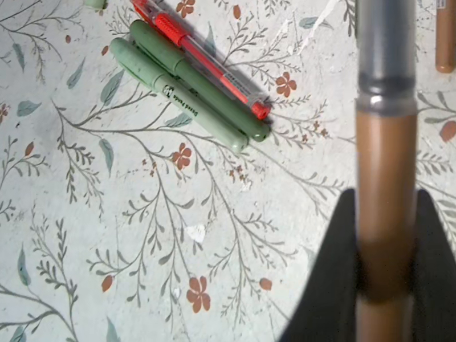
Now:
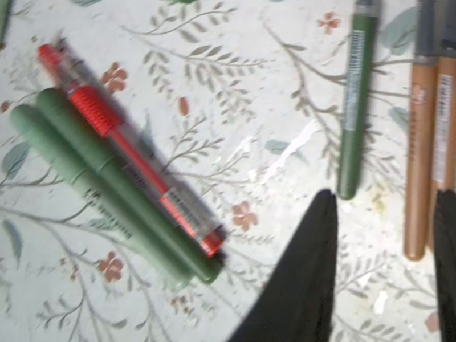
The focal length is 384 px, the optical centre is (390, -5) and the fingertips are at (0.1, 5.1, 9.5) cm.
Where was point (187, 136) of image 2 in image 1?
[240, 34]
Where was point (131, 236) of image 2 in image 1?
[198, 114]
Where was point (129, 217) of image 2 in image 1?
[195, 100]
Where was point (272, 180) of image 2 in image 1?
[306, 49]
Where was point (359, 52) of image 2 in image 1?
out of view
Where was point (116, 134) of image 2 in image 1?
[186, 42]
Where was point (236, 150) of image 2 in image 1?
[277, 34]
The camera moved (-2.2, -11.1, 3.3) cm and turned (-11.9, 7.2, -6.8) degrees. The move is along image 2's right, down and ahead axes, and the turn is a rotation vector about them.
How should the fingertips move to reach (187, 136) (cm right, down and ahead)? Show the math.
Same point in image 1: (240, 34)
Lens distortion: small
Without the rotation = (240, 34) rotated by (11.9, -7.2, 6.8) degrees = (181, -68)
Parallax in y = -68 - 136 = -204 px
Pixels from centre = -68 - (-5) = -63 px
Depth = (focal length * move down - pixels from centre * move ahead) / parallax = (384 * (-11.1) - (-63) * 3.3) / (-204) = (-4262.4 - (-207.9)) / (-204) = -4054.5 / (-204) = 19.9 cm
Right of the camera ~ -10.5 cm
Down from the camera ~ 6.8 cm
From the fingertips = (right, down, depth) - fingertips = (-10.5, 6.8, 19.9) - (0.1, 5.1, 9.5) = (-10.6, 1.7, 10.4) cm
Between the fingers? no
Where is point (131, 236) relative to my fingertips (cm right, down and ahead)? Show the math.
Same point in image 1: (198, 114)
Lens distortion: small
Without the rotation = (198, 114) rotated by (11.9, -7.2, 6.8) degrees = (133, 9)
Parallax in y = 9 - 236 = -227 px
Pixels from centre = 9 - (-5) = 14 px
Depth = (focal length * move down - pixels from centre * move ahead) / parallax = (384 * (-11.1) - 14 * 3.3) / (-227) = (-4262.4 - 46.2) / (-227) = -4308.6 / (-227) = 19.0 cm
Right of the camera ~ -12.8 cm
Down from the camera ~ 11.1 cm
From the fingertips = (right, down, depth) - fingertips = (-12.8, 11.1, 19.0) - (0.1, 5.1, 9.5) = (-12.9, 6.0, 9.5) cm
Between the fingers? no
